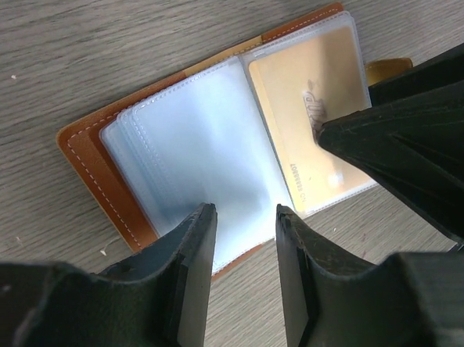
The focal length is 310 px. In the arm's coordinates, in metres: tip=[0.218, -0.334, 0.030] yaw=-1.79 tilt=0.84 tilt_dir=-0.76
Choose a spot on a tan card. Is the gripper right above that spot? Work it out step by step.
Tan card: at (308, 84)
Where the gripper would land: (235, 208)
Error right in the picture ≈ 0.037 m
Error up in the picture ≈ 0.063 m
Picture right, in the arm's axes = (cos(yaw), sin(yaw)) = (cos(-1.79), sin(-1.79)) = (-0.217, -0.976)
Picture up, in the arm's axes = (-sin(yaw), cos(yaw)) = (0.976, -0.217)
Move = error right × picture right + error up × picture up = 0.037 × (-0.217, -0.976) + 0.063 × (0.976, -0.217) = (0.053, -0.050) m
Target = tip + move = (0.218, -0.334) + (0.053, -0.050) = (0.271, -0.384) m
Length of the move = √(0.053² + (-0.050)²) = 0.073 m
Lined up (within 0.02 m)? 0.073 ≥ 0.02, so no
